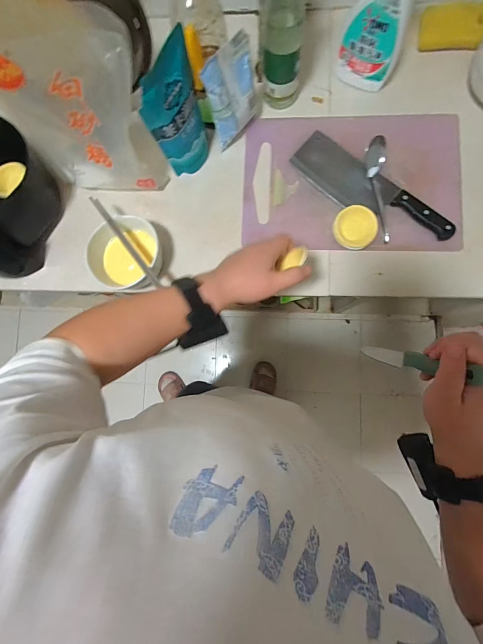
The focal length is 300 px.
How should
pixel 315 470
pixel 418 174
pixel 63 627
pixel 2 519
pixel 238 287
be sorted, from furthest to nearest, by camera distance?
pixel 418 174, pixel 238 287, pixel 315 470, pixel 2 519, pixel 63 627

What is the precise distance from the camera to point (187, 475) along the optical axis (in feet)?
0.635

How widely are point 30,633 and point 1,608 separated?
0.015 m

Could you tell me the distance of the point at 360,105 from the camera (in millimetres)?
552

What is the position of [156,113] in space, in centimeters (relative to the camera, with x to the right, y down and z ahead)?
(-11.7, -28.7, 41.5)

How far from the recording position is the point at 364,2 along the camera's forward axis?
424 mm

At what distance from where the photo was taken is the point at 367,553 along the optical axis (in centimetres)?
20.4

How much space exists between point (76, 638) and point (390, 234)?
1.868 ft

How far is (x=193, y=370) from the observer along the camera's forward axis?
51.81 inches

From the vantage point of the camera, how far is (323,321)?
4.093ft

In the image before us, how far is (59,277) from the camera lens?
570 mm

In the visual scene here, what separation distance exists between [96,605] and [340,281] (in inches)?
19.58

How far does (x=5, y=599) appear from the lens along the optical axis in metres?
0.121

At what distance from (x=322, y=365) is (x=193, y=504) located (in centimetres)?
115.8

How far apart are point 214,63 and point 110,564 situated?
0.554m

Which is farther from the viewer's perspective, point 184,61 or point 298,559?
point 184,61

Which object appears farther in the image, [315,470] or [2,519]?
[315,470]

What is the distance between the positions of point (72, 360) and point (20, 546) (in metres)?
0.160

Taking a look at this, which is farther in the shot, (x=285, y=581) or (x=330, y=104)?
(x=330, y=104)

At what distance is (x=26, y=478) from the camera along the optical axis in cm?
15.8

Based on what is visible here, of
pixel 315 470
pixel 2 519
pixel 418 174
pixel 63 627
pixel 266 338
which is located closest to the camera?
pixel 63 627

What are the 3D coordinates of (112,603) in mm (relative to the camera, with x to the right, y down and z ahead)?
(-56, 121, 130)

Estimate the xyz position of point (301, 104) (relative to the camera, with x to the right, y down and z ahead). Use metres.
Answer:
(0.110, -0.402, 0.558)
